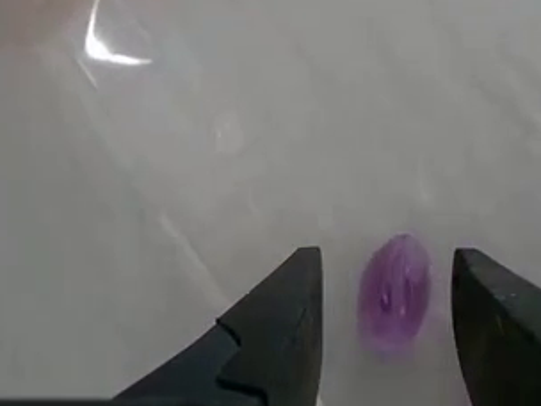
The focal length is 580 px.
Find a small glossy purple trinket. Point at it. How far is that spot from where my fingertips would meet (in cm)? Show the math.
Where the fingertips would meet: at (402, 285), depth ~ 10.9 cm
Small glossy purple trinket: at (395, 294), depth ~ 12.8 cm
Ahead = object depth - fingertip depth = 12.8 - 10.9 = 1.9 cm
Right of the fingertips ~ 0.1 cm
Down from the fingertips ~ 0.5 cm
Distance = sqrt(ahead**2 + right**2 + down**2) = sqrt(1.9**2 + 0.1**2 + 0.5**2) = 2.0 cm
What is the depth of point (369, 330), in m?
0.129
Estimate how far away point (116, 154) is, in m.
0.147
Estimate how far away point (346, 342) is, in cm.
13.0
